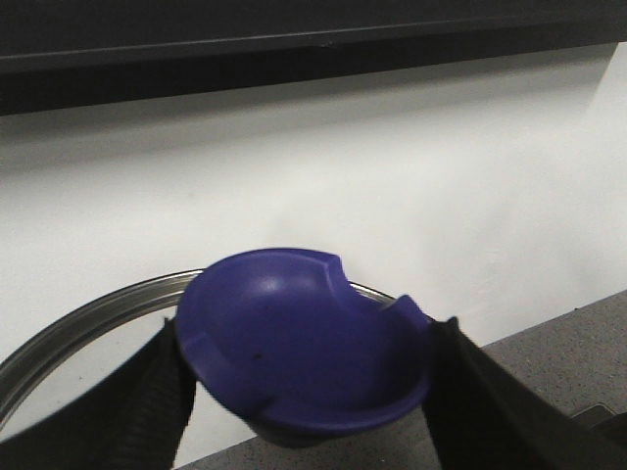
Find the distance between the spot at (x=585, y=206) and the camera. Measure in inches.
Somewhere near 18.5 in.
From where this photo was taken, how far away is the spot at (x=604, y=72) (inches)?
Estimated at 16.0 in.
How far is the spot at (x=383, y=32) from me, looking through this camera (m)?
Its depth is about 0.235 m.
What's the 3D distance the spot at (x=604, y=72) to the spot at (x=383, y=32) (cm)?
Best guess: 27.3 cm.
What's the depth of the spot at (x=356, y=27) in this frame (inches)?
9.1 in from the camera.
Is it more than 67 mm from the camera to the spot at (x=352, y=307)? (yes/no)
Yes
